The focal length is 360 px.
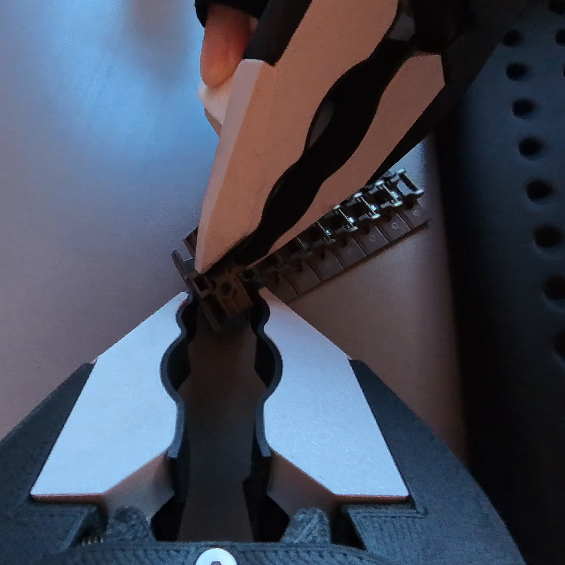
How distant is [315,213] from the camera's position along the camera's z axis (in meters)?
0.136

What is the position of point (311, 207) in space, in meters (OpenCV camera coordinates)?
(0.009, -0.025, 0.132)

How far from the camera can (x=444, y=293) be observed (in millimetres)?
168

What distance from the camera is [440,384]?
0.496 feet

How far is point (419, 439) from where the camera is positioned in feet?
0.247

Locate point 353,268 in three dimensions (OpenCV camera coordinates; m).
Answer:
(0.030, -0.005, 0.169)

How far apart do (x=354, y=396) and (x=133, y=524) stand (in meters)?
0.054

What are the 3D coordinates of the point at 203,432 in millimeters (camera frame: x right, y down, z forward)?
(-32, 60, 133)

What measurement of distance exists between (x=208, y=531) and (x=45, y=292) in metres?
0.124

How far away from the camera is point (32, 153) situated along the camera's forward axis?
0.180m

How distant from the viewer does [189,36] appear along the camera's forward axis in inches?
8.73

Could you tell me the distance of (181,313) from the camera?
111mm

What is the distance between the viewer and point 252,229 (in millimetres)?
120

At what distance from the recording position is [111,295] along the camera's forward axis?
15.3 centimetres

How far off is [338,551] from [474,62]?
0.160 metres

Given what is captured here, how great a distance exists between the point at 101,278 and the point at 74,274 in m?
0.014
